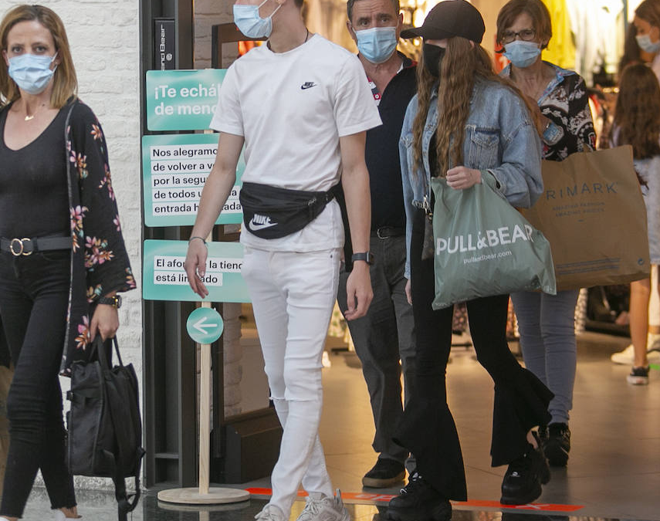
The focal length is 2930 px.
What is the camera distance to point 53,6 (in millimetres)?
9577

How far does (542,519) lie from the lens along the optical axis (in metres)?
8.55

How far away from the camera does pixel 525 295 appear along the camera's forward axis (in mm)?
10039

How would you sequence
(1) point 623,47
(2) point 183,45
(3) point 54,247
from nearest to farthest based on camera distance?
(3) point 54,247, (2) point 183,45, (1) point 623,47

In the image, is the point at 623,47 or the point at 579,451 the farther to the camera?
the point at 623,47

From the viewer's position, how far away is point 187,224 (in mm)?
8987

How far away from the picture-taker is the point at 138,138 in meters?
9.49

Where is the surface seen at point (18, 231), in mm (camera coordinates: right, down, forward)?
(-789, -74, 7416)

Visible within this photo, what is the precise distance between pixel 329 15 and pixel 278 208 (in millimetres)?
10146

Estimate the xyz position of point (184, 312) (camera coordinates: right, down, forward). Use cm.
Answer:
(-47, 17, 952)

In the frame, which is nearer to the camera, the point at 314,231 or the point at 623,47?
the point at 314,231

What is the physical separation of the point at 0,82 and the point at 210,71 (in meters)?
1.32

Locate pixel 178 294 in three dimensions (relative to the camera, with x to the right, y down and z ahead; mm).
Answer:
(-463, 104, 8969)

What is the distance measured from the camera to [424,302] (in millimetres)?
8307

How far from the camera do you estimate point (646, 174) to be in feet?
44.4

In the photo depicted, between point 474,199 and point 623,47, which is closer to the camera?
point 474,199

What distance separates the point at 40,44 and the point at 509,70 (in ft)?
9.37

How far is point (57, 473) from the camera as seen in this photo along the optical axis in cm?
757

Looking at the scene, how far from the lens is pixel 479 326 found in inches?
331

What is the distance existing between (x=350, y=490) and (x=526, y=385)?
104cm

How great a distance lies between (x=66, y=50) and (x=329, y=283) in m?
0.92

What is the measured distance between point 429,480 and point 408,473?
148 centimetres

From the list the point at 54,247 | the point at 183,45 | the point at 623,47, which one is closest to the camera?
the point at 54,247
